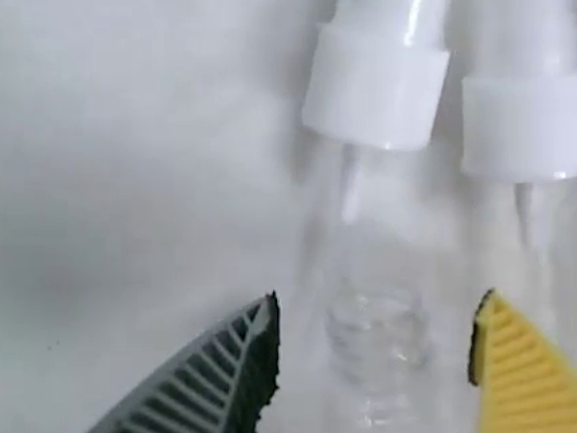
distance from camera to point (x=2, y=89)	5.3 inches
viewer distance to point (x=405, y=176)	5.2 inches
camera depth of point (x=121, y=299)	5.9 inches
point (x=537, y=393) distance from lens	3.8 inches
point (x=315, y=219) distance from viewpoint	5.4 inches
